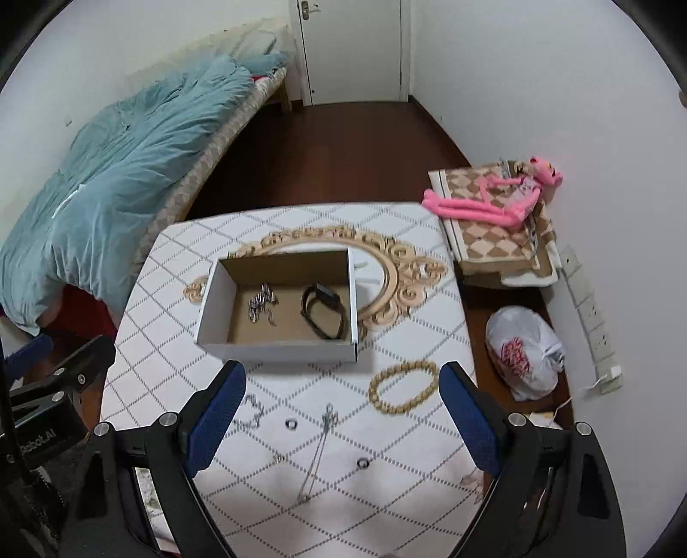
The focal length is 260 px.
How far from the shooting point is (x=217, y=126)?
2.368 feet

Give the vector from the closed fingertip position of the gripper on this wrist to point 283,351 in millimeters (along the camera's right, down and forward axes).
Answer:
(-63, 26, 142)

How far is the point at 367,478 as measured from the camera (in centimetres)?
23.6

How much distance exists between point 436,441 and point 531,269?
63.0cm

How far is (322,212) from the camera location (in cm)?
45.2

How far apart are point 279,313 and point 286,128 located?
5.947 ft

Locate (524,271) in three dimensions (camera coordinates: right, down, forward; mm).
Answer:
(526, -59, 632)

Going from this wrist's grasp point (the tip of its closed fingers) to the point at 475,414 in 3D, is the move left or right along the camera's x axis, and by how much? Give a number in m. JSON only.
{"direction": "right", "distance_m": 0.044}

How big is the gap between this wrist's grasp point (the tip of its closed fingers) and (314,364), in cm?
19.2

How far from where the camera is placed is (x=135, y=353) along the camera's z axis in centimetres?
32.6

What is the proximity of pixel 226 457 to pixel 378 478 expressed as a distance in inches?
7.10

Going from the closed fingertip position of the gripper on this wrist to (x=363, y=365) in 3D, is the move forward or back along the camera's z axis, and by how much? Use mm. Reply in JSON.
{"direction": "forward", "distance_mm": 179}

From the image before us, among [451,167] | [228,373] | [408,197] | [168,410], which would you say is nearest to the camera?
[228,373]

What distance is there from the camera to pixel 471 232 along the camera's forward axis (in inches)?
27.98

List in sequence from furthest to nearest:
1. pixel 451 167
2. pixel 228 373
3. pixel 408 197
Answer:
pixel 451 167, pixel 408 197, pixel 228 373

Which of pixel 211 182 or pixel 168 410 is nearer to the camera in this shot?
pixel 168 410

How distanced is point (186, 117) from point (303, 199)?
660mm

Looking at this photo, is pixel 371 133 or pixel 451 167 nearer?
pixel 451 167

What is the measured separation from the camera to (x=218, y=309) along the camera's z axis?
315 millimetres

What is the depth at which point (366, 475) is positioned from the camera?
238 millimetres

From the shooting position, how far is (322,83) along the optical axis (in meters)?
1.74

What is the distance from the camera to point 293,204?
1148mm

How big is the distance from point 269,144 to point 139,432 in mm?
1829

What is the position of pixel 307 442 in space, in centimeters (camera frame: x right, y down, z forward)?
(-3.9, 16.9, 26.2)

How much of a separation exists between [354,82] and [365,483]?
2.49 metres

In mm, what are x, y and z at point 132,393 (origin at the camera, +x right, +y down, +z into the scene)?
(-322, 156, 290)

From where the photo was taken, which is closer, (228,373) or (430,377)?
(228,373)
